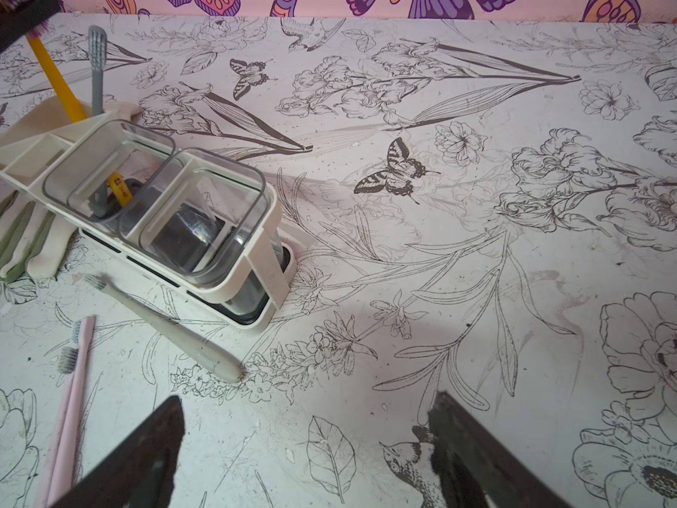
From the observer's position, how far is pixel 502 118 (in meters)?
0.35

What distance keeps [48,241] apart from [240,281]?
27.1cm

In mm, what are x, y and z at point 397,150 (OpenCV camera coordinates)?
(65, -110, 335)

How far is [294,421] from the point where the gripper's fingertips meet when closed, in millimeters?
139

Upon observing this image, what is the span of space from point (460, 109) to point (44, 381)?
0.50m

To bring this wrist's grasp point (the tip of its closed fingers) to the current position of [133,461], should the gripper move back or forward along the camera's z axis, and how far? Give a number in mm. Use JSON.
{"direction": "back", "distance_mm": 30}

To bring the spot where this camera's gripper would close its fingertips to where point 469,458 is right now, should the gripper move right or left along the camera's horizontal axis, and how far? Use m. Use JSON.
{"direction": "right", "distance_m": 0.044}

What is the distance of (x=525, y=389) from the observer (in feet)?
0.75

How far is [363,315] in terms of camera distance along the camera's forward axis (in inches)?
9.86

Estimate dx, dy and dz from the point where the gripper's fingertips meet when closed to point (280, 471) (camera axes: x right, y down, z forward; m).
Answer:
(-0.031, 0.094, 0.105)

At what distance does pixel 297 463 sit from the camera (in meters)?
0.20

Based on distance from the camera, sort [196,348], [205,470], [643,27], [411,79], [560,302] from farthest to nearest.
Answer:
[643,27]
[411,79]
[560,302]
[196,348]
[205,470]

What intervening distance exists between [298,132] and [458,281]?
0.24m

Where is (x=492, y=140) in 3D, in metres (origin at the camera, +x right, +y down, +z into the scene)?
(0.170, -0.118, 0.340)

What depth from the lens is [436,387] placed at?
0.23 metres

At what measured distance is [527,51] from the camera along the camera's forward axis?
41.1 centimetres

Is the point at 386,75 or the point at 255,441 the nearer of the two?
the point at 255,441

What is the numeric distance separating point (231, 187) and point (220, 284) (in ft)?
0.23

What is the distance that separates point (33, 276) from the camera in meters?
0.25

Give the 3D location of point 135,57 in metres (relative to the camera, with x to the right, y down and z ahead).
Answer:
(-0.340, -0.307, 0.436)

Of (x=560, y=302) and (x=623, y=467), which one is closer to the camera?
(x=623, y=467)

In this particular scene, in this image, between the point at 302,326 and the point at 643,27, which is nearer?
the point at 302,326

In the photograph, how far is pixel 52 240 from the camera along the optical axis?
270 mm

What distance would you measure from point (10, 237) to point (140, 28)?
1.386 feet

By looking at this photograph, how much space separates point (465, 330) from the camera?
0.25 m

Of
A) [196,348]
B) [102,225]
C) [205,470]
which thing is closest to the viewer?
[102,225]

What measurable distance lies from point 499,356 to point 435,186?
0.521ft
